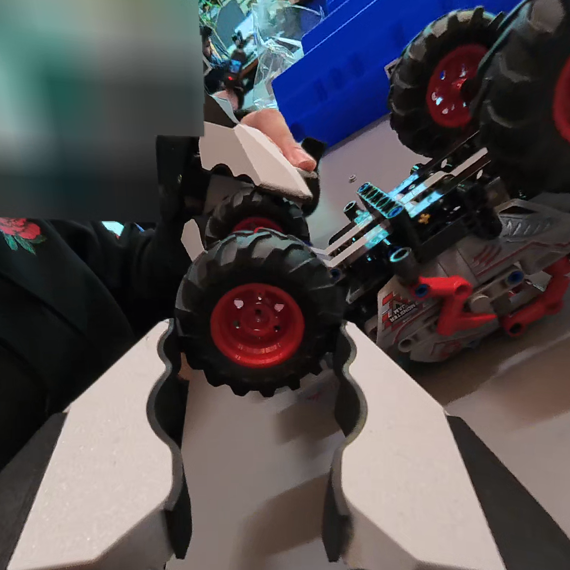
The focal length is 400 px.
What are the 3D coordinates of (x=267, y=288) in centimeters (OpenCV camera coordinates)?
(-0.6, 0.2, 12.6)

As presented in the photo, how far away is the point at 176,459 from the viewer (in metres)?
0.074

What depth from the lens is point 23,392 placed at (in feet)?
0.836

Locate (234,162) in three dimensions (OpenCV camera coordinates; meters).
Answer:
(-0.028, -0.062, 0.228)

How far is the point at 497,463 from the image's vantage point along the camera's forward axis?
0.077 metres

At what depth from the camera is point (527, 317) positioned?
0.585 ft

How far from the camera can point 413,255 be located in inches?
6.37

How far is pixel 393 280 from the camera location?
16.5 centimetres

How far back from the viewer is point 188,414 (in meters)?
0.283

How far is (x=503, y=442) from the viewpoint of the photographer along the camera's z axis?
0.500 ft

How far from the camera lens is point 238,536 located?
0.581ft

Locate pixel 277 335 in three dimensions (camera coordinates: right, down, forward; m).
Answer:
(-0.003, 0.018, 0.132)
